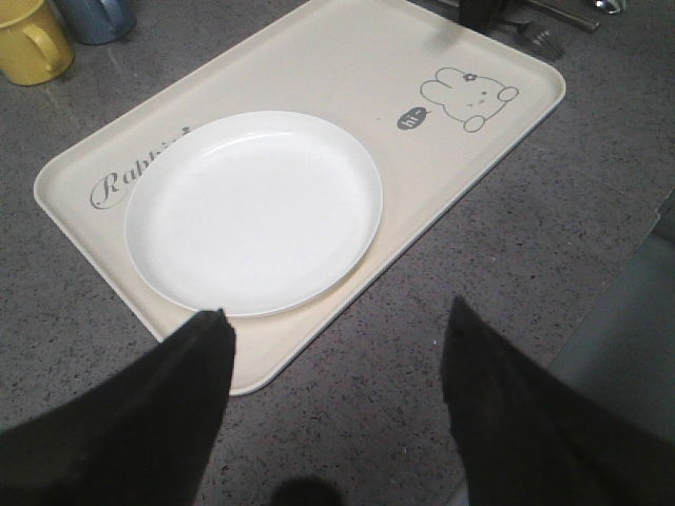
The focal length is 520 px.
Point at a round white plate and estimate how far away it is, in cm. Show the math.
Position in the image: (256, 211)
Endpoints: (127, 245), (379, 182)
Apparent span = sqrt((379 - 127)^2 + (245 - 182)^2) = 260 px
Real span: about 18.2 cm
Distance from the camera = focal length * real span / apparent span = 520 * 18.2 / 260 = 36.4 cm
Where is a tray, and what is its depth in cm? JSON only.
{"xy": [437, 97], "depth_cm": 44.7}
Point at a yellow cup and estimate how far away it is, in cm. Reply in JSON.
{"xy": [36, 52], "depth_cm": 47.1}
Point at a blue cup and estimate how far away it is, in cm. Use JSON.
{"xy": [97, 21], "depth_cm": 50.9}
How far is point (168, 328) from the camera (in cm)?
33.4
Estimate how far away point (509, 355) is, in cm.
9.4
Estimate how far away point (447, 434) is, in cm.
28.9
